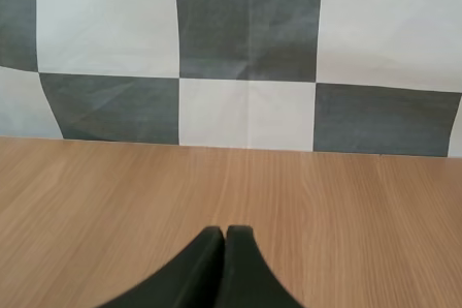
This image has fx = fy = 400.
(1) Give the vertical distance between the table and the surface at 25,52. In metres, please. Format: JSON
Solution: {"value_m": 0.080}
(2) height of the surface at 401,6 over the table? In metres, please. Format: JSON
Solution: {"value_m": 0.158}
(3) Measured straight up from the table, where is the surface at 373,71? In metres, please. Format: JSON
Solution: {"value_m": 0.089}
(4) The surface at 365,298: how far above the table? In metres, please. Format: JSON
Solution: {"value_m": 0.000}
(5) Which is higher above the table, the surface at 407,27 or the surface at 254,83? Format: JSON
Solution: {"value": "surface at 407,27"}
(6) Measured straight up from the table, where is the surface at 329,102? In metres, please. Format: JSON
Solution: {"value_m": 0.049}
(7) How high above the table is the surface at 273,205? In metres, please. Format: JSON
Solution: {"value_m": 0.000}
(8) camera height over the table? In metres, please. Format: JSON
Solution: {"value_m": 0.238}
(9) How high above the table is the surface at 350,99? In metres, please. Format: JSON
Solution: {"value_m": 0.055}
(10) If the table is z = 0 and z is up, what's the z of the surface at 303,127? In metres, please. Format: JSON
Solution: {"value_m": 0.016}
